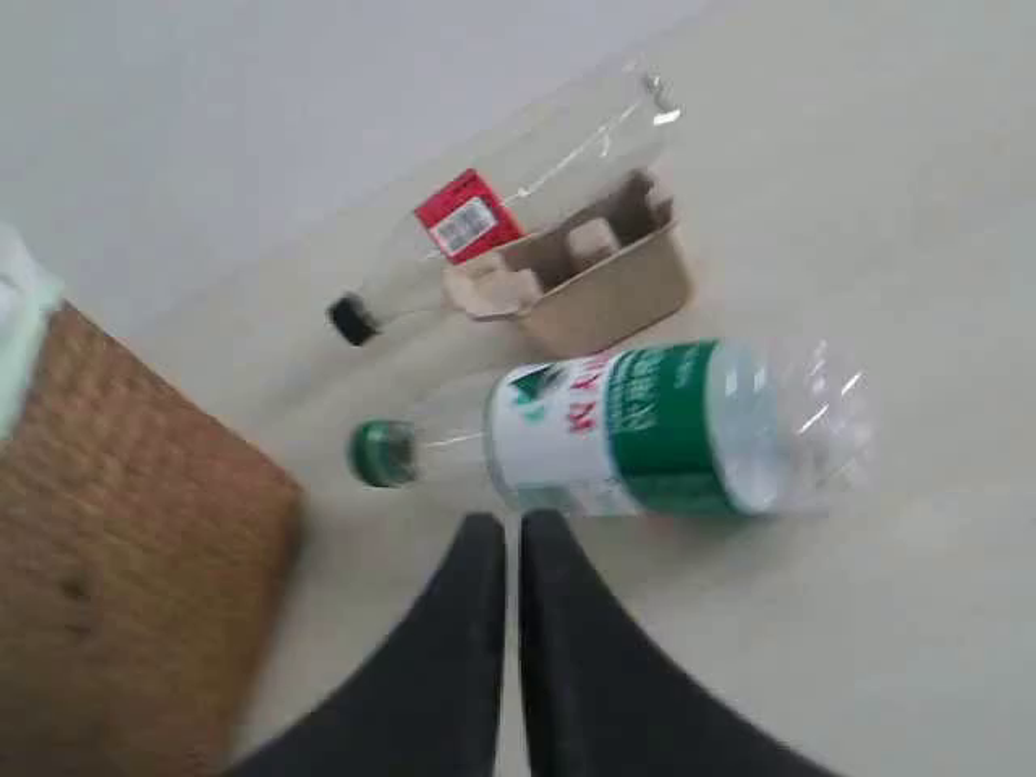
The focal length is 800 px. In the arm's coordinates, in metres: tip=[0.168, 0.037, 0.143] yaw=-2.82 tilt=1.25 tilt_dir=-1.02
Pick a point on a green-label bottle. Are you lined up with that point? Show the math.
Green-label bottle: at (648, 428)
Where the gripper would land if lowered straight down: below the image
Error right in the image ≈ -0.016 m
Error up in the image ≈ 0.117 m
Image right, in the arm's axes = (cos(yaw), sin(yaw)) = (cos(-2.82), sin(-2.82)) = (-0.949, -0.316)
Image up, in the arm's axes = (-sin(yaw), cos(yaw)) = (0.316, -0.949)
Move = error right × image right + error up × image up = -0.016 × (-0.949, -0.316) + 0.117 × (0.316, -0.949) = (0.052, -0.106) m
Goal = tip + move = (0.168, 0.037) + (0.052, -0.106) = (0.220, -0.069) m
Length of the move = √(0.052² + (-0.106)²) = 0.118 m
Lined up (within 0.02 m)? 0.118 ≥ 0.02, so no
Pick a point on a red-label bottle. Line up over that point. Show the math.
Red-label bottle: at (471, 227)
Where the gripper would land if lowered straight down: below the image
Error right in the image ≈ -0.106 m
Error up in the image ≈ 0.323 m
Image right, in the arm's axes = (cos(yaw), sin(yaw)) = (cos(-2.82), sin(-2.82)) = (-0.949, -0.316)
Image up, in the arm's axes = (-sin(yaw), cos(yaw)) = (0.316, -0.949)
Move = error right × image right + error up × image up = -0.106 × (-0.949, -0.316) + 0.323 × (0.316, -0.949) = (0.203, -0.273) m
Goal = tip + move = (0.168, 0.037) + (0.203, -0.273) = (0.371, -0.236) m
Length of the move = √(0.203² + (-0.273)²) = 0.340 m
Lined up to begin with (within 0.02 m)? 0.340 ≥ 0.02, so no
